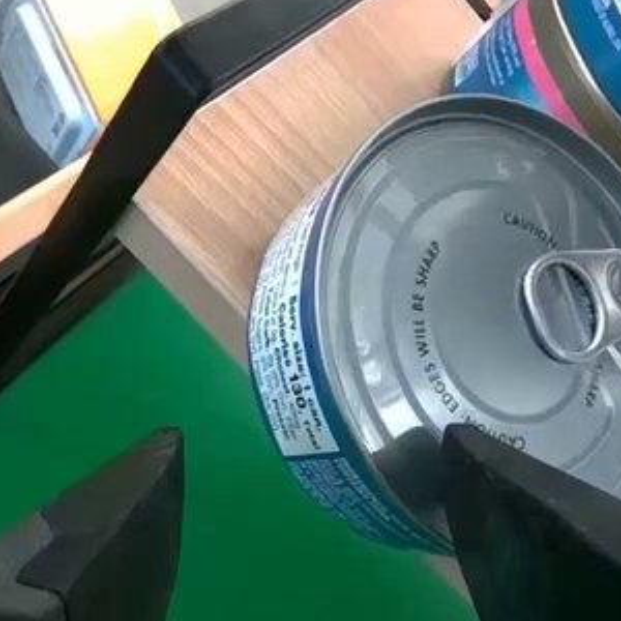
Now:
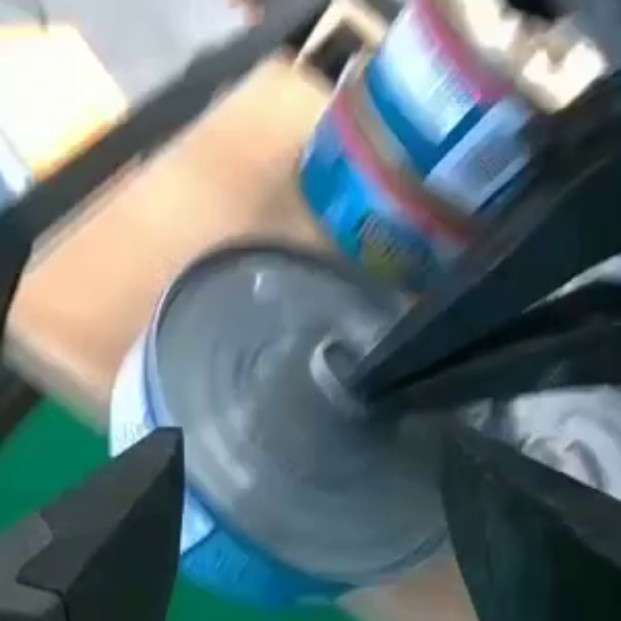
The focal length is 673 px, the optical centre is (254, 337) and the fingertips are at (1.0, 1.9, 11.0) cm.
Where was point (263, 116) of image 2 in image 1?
[411, 24]
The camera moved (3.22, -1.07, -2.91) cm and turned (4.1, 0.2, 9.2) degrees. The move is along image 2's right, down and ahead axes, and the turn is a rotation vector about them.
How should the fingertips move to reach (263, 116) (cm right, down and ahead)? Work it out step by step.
In image 1: (411, 24)
Lens distortion: small
With the camera's turn undone = (411, 24) rotated by (-4.1, -0.2, -9.2) degrees = (357, 61)
Disparity in x = 357 - 263 = 94 px
Pixels from centre = 357 - 254 = 103 px
Depth = (focal length × move right - pixels from centre × move ahead) / disparity = (673 × 3.22 - 103 × (-2.91)) / 94 = (2167.06 - (-299.73)) / 94 = 2466.79 / 94 = 26.2 cm
Right of the camera = (x - centre x) × depth / focal length = (263 - 254) × 26.2 / 673 = 0.4 cm
Down from the camera = (y - centre y) × depth / focal length = (116 - 337) × 26.2 / 673 = -8.6 cm
From the fingertips = (right, down, depth) - fingertips = (0.4, -8.6, 26.2) - (1.0, 1.9, 11.0) = (-0.6, -10.5, 15.2) cm
Is that point where the fingertips would close? no
